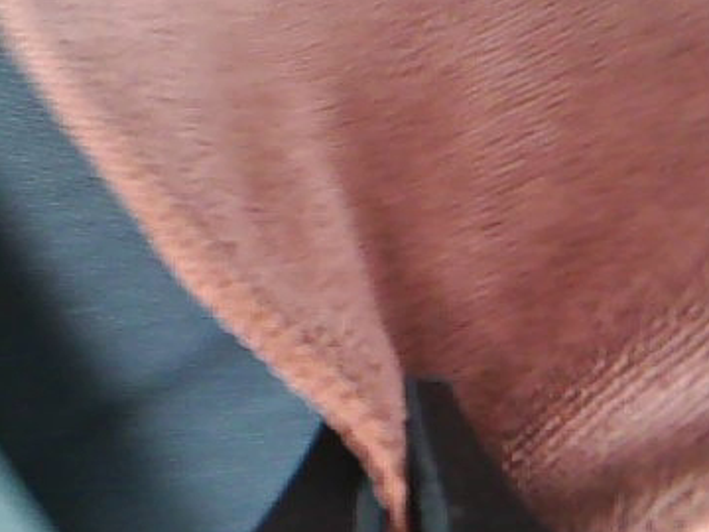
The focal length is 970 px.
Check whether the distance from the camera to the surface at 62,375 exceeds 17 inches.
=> no
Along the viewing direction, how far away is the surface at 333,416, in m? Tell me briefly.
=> From the lens, the surface at 333,416 is about 0.106 metres away.
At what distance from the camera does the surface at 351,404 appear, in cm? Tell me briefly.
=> Relative to the camera, the surface at 351,404 sits at a depth of 11.0 centimetres.
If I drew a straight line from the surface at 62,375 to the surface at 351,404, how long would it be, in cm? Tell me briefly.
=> Straight-line distance, the surface at 62,375 to the surface at 351,404: 17.4 centimetres.
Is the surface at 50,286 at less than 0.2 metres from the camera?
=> no
